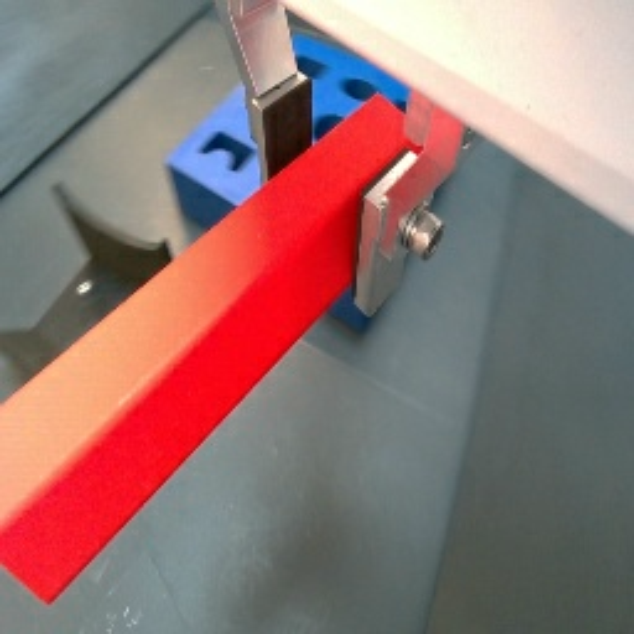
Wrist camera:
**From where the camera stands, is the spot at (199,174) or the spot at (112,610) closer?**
the spot at (112,610)

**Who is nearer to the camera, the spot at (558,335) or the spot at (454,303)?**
the spot at (558,335)

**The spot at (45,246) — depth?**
39.7 cm

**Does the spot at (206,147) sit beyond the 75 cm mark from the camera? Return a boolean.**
false

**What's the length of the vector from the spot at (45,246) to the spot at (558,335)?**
47.5 cm

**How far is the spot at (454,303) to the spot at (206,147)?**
27.1 cm

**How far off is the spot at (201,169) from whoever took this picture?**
37.2 cm

